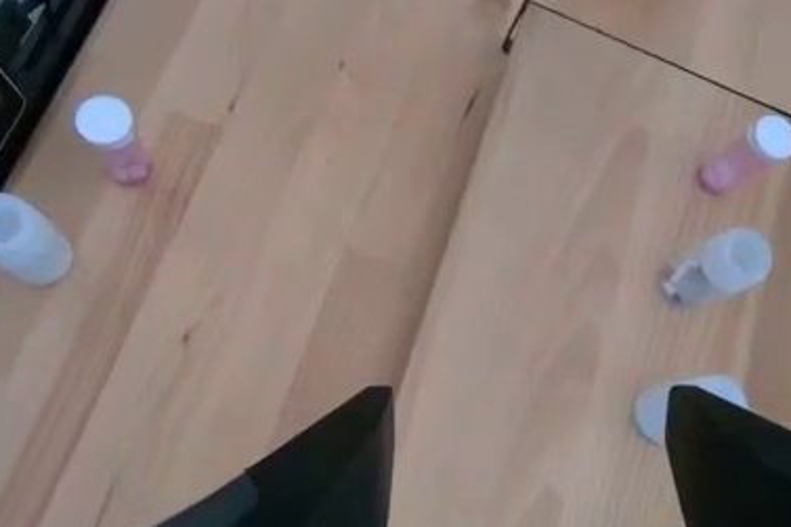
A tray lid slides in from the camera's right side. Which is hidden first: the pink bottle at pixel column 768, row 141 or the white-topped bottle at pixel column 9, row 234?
the pink bottle
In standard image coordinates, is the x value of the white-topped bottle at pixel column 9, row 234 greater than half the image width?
no
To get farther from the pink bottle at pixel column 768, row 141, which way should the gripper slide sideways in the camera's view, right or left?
left
